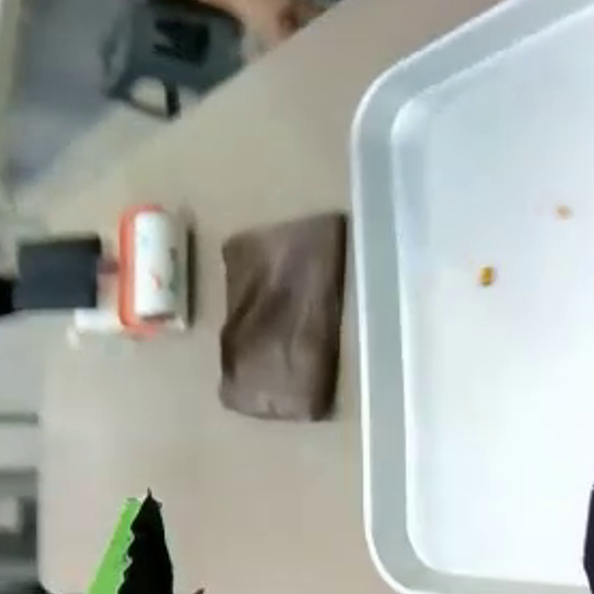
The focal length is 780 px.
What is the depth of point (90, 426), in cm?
97.5
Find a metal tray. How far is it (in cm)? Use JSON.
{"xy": [571, 154], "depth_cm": 41.0}
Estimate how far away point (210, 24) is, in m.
2.292
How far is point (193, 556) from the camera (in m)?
0.720
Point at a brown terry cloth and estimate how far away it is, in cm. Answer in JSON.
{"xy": [287, 268], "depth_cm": 62.2}
